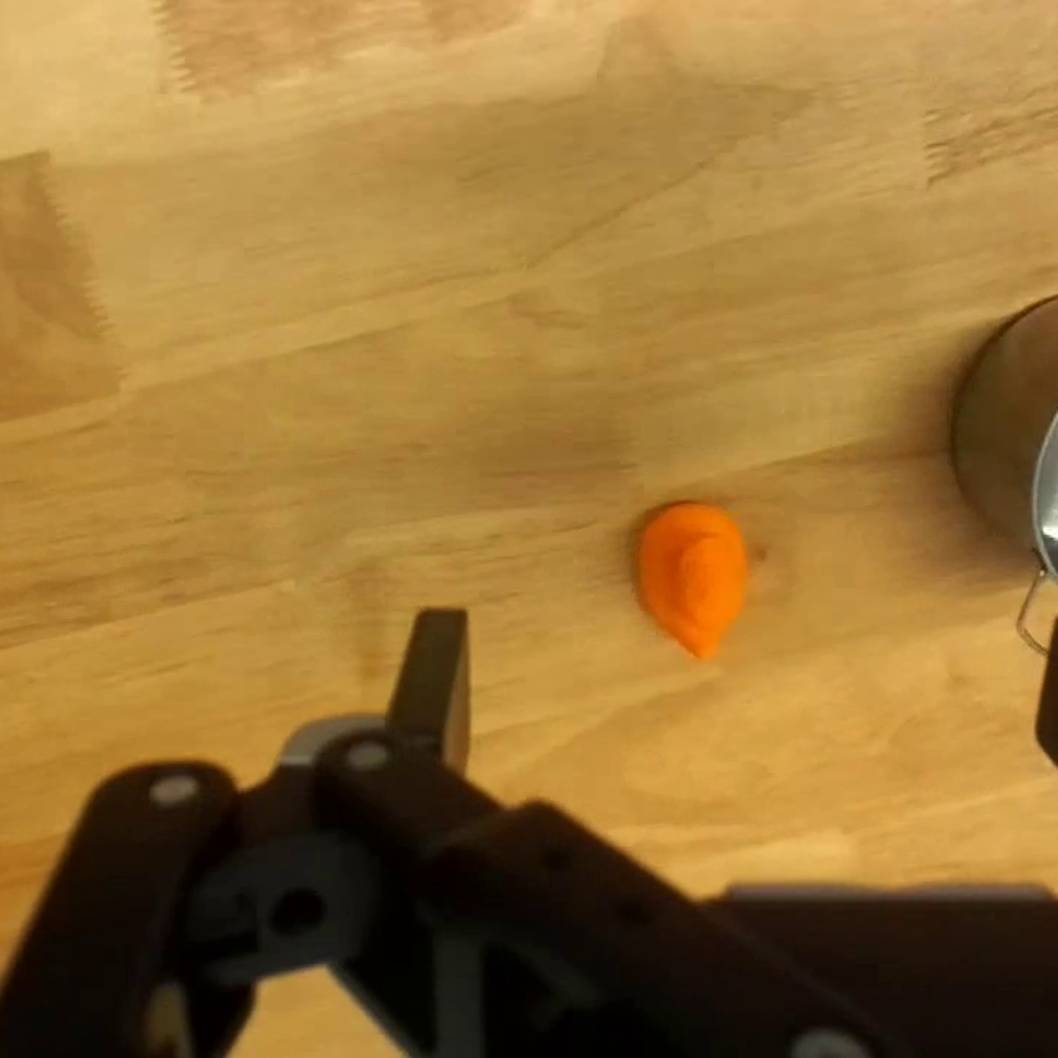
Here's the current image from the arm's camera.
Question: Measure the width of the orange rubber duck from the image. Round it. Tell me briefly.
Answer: Approximately 4 centimetres.

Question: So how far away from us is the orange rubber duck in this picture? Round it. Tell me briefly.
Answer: About 36 centimetres.

